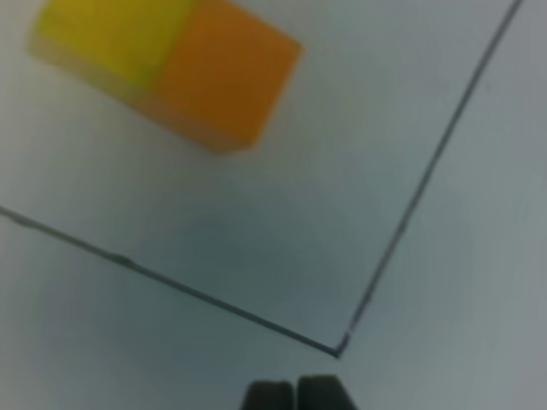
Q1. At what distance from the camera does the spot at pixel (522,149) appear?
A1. The spot at pixel (522,149) lies at roughly 0.334 m from the camera.

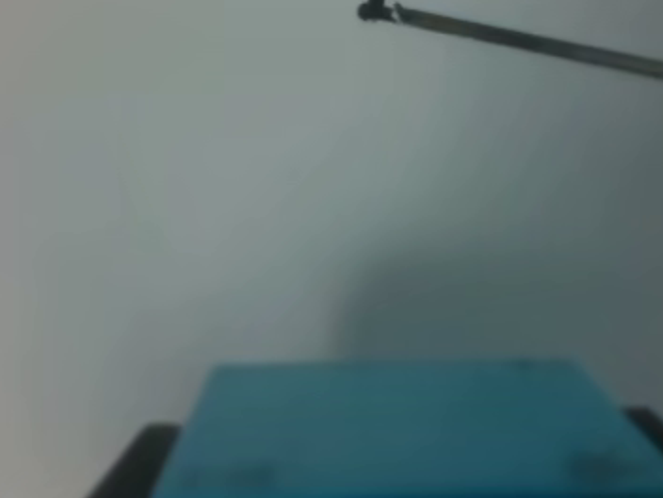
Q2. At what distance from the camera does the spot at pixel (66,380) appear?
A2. The spot at pixel (66,380) lies at roughly 0.193 m from the camera.

